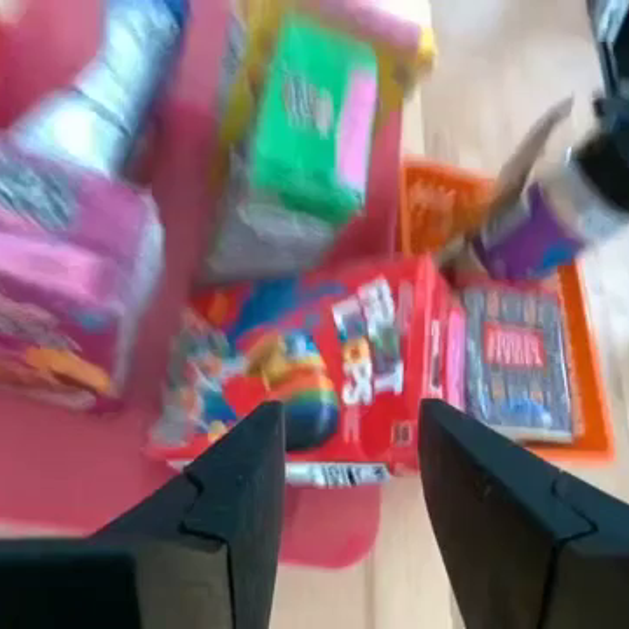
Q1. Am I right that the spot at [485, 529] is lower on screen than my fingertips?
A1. Yes.

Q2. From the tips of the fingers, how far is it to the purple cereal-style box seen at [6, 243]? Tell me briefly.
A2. It measures 96 millimetres.

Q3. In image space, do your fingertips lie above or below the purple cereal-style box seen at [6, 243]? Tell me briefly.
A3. The fingertips appear below the purple cereal-style box seen at [6, 243] in the image.

